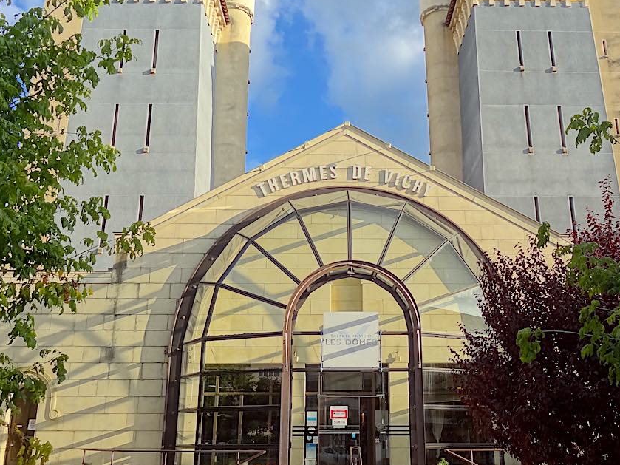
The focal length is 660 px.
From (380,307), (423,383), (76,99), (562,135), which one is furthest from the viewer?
(562,135)

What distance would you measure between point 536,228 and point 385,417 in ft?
22.3

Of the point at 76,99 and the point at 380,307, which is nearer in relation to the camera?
the point at 76,99

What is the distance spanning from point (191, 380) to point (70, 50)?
11171 millimetres

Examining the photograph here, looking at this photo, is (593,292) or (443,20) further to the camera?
(443,20)

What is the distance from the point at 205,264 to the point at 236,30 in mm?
21298

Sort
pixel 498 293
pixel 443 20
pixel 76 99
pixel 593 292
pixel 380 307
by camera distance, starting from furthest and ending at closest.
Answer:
pixel 443 20, pixel 380 307, pixel 498 293, pixel 76 99, pixel 593 292

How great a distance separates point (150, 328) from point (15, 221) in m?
12.4

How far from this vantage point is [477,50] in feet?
97.1

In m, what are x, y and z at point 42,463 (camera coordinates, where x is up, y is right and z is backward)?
(-2.14, -2.48, -6.31)

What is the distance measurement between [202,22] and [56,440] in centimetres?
1952

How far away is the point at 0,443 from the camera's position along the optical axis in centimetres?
1785

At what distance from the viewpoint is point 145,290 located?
61.0 feet

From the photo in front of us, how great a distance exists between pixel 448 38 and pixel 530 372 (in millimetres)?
29425

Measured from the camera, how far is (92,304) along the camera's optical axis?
1853 cm

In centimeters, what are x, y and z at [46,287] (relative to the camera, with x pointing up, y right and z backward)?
(-55, -258, -668)

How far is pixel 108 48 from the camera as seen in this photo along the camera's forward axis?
7384mm

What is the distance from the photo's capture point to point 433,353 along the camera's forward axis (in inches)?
652

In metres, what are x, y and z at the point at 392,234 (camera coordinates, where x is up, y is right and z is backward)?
(-0.06, 2.22, -17.78)

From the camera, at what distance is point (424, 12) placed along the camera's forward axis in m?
36.6

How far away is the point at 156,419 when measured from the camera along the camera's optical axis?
17495mm

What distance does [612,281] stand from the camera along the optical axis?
6.43 m
